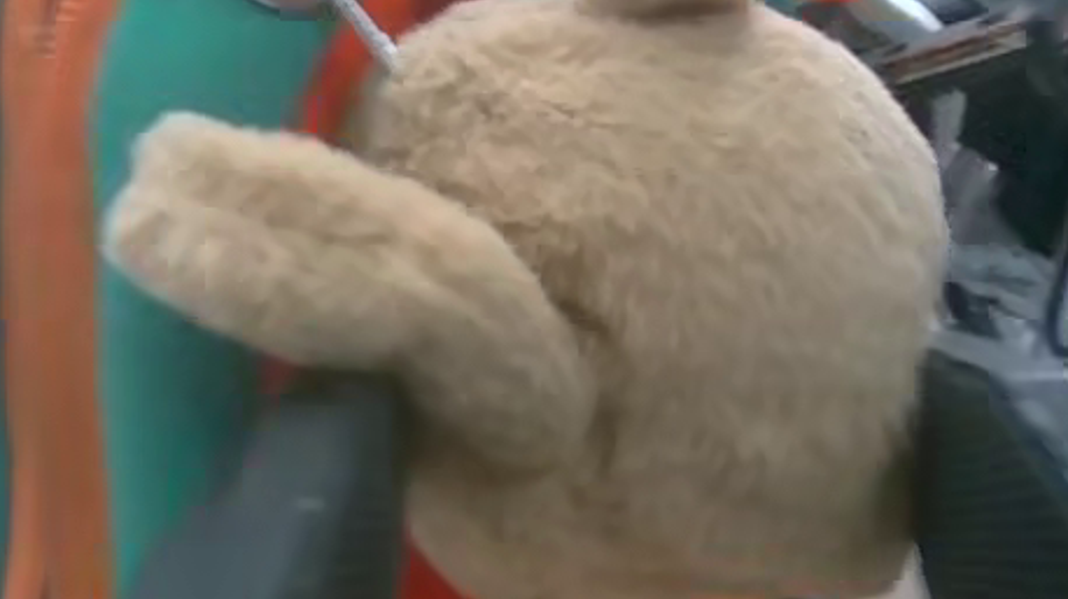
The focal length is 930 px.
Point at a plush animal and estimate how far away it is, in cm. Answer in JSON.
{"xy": [656, 308], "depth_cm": 8.3}
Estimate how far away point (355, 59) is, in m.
0.102
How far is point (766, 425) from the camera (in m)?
0.083
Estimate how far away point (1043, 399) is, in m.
0.075
